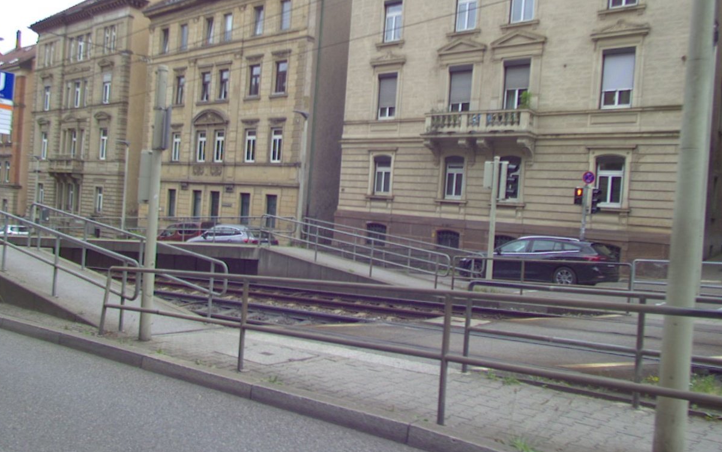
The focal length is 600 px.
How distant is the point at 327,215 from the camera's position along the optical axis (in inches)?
1288

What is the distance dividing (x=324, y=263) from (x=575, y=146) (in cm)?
1145

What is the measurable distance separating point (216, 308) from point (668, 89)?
1689 cm

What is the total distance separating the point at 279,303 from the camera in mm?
12814

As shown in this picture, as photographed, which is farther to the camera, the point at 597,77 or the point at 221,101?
the point at 221,101

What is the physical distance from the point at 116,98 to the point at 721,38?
141 ft

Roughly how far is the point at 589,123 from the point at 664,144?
2.50 metres

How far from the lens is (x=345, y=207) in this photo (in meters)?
28.6

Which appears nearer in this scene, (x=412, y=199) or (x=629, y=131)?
(x=629, y=131)

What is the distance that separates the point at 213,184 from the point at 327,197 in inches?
272

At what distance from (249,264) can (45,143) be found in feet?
127

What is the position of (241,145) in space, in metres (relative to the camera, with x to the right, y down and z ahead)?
(-6.72, -4.36, 33.10)

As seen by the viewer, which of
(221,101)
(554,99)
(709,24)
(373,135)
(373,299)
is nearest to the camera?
(709,24)

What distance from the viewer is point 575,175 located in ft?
73.5

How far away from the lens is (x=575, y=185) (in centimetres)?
2239

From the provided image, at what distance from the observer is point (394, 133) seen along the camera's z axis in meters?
27.0

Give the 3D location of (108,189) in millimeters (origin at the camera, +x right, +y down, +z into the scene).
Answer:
(-18033, -2497, 41278)

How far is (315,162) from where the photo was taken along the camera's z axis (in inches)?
1245

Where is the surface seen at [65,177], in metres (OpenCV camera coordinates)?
(-22.60, -3.57, 43.93)

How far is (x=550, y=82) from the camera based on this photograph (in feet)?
75.5

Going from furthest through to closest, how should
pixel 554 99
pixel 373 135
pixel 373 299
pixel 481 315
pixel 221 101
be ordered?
pixel 221 101 → pixel 373 135 → pixel 554 99 → pixel 373 299 → pixel 481 315

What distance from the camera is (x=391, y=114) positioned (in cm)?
2778

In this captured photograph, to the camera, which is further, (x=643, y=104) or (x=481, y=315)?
(x=643, y=104)
